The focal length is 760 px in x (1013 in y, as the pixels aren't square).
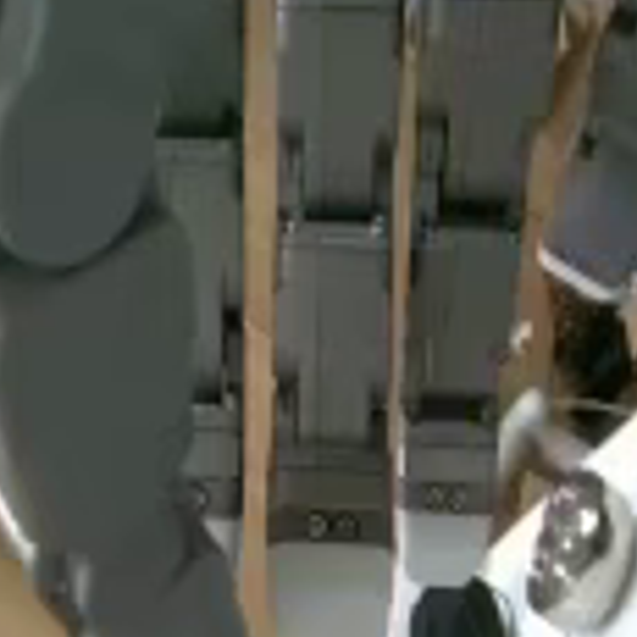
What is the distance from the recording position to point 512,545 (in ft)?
3.10

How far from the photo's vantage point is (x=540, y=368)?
9.919 feet

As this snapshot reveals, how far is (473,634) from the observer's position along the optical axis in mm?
810

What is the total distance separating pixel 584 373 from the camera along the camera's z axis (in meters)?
2.88
